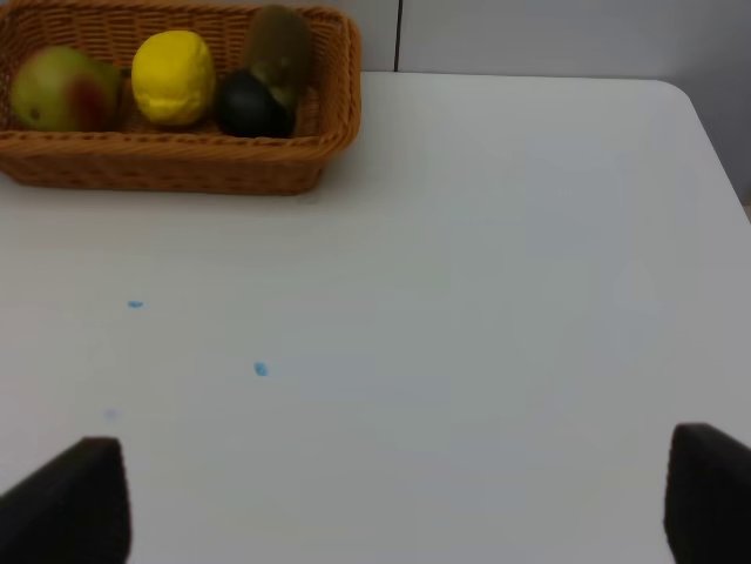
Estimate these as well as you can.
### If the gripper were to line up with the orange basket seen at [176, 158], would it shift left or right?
Left.

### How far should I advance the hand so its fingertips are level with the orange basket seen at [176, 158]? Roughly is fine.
0.39 m.

